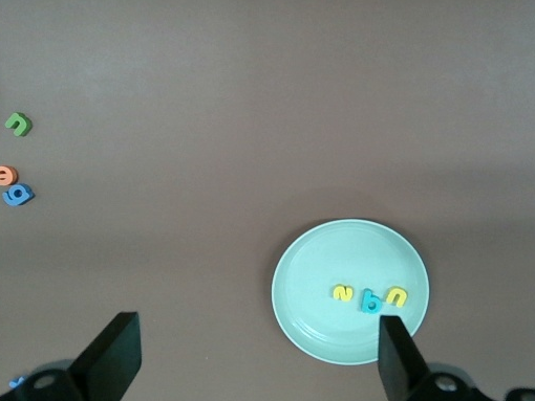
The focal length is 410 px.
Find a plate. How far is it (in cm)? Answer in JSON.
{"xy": [340, 259], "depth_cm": 52.5}
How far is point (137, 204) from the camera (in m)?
0.527
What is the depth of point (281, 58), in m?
0.489
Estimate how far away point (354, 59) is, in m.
0.487
